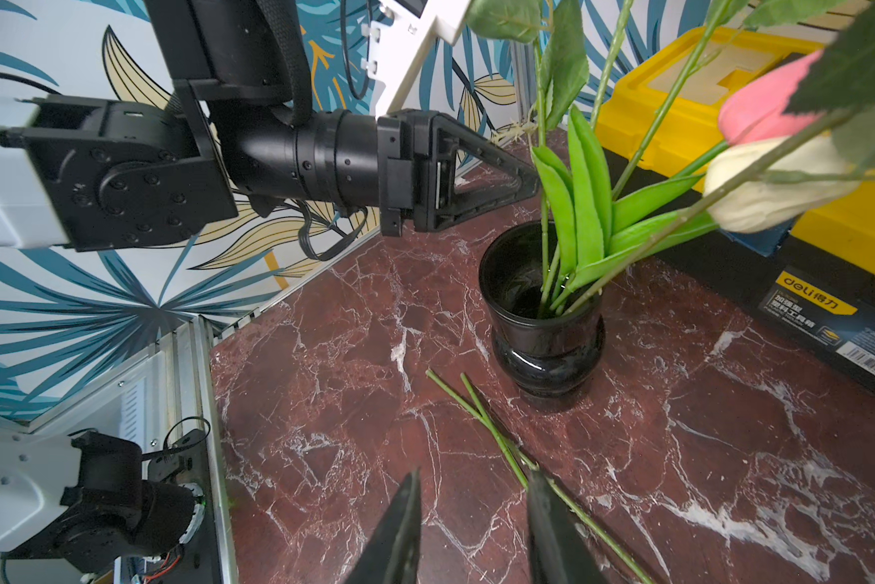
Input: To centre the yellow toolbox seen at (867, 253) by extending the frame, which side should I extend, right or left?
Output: right
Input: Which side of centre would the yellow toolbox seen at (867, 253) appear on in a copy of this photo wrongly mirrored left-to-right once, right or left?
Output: left
